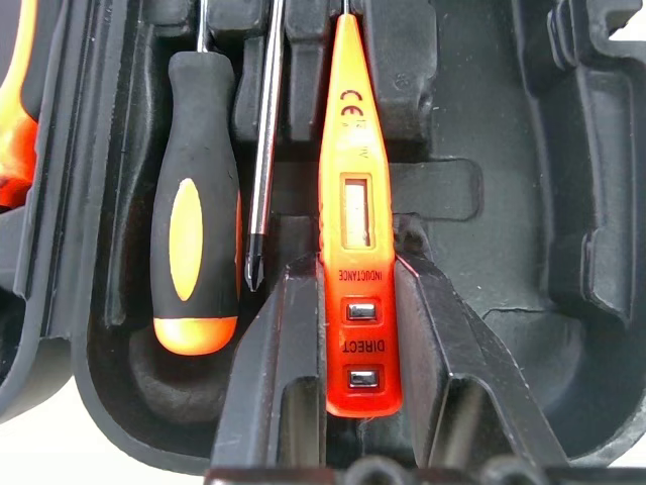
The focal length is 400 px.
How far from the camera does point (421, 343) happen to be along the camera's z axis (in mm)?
69

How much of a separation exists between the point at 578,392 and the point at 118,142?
0.133 meters

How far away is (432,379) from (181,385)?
0.070 m

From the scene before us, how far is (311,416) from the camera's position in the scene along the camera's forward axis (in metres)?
0.062

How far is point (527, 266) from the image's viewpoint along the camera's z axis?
0.368 ft

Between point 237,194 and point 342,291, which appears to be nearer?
point 342,291

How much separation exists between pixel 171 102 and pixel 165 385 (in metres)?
0.078

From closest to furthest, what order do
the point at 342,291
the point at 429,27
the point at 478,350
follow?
the point at 478,350, the point at 342,291, the point at 429,27

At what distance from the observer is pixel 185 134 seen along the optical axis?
105 mm

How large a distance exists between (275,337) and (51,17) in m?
0.111

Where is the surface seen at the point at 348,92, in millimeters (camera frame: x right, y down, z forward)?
(7, -39, 102)

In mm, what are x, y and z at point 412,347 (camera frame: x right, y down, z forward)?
(17, 19, 74)

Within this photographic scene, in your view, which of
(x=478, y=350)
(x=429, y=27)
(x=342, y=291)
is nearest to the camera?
(x=478, y=350)

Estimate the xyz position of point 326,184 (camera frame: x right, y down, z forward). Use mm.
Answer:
(1, -14, 95)

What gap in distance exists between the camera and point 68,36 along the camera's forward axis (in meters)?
0.107

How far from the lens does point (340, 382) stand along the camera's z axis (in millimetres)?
84

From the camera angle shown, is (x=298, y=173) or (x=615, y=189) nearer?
(x=615, y=189)

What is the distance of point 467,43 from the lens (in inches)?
4.90

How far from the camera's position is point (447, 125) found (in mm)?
121

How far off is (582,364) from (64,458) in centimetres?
14.7

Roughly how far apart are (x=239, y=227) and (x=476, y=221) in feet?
0.223

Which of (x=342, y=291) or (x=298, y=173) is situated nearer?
(x=342, y=291)

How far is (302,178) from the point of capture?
0.121 metres
